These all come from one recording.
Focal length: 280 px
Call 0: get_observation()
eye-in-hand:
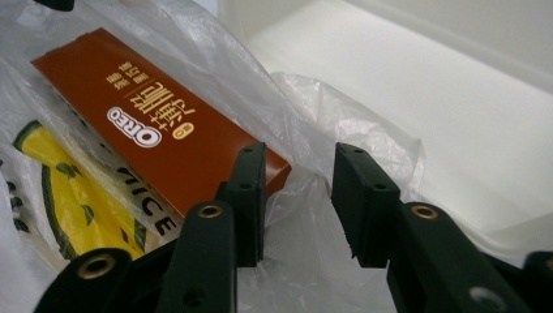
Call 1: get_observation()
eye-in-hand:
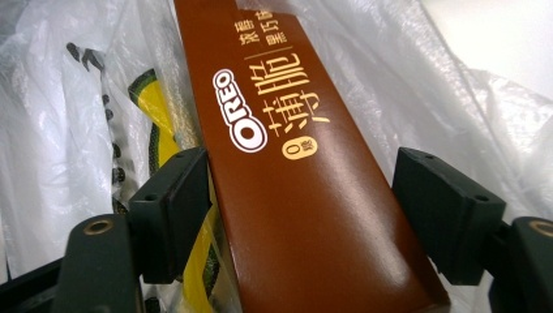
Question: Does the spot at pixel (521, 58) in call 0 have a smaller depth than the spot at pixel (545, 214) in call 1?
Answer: No

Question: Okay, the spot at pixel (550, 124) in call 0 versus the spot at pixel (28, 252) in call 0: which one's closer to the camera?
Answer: spot at pixel (28, 252) in call 0

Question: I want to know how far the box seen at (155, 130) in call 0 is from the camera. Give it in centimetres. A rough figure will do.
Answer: 15

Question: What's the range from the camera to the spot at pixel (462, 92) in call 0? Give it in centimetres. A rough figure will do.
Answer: 23

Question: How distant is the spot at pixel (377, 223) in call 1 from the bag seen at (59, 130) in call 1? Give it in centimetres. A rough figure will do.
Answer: 17

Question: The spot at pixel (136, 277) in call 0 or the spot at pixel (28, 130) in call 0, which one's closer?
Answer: spot at pixel (136, 277) in call 0

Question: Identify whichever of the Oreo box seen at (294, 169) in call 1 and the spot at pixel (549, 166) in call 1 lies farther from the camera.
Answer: spot at pixel (549, 166) in call 1

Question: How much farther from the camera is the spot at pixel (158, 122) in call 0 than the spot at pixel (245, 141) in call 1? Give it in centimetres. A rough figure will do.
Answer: 6

